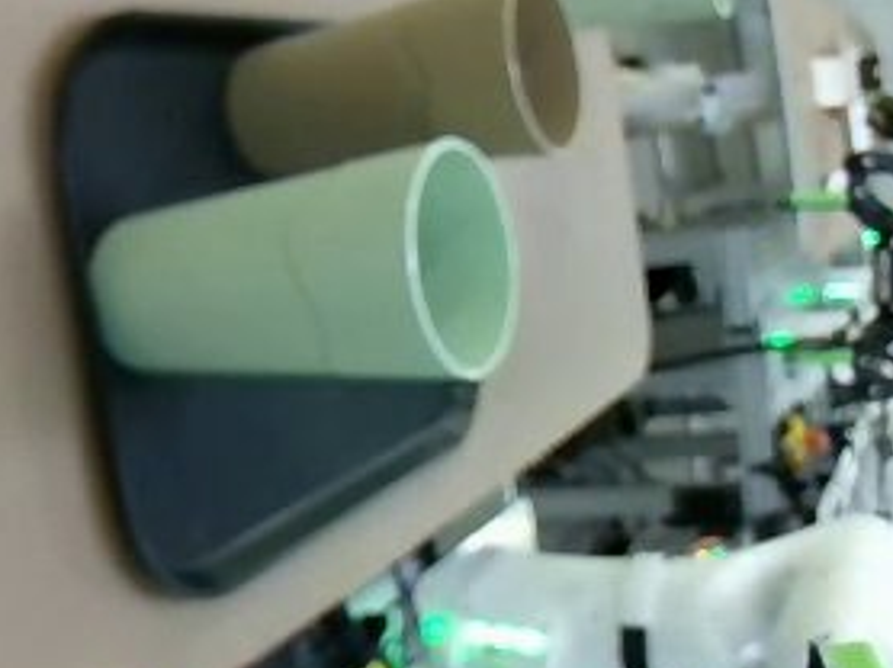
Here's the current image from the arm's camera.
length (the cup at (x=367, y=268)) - 0.172 metres
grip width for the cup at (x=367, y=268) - 0.073 metres
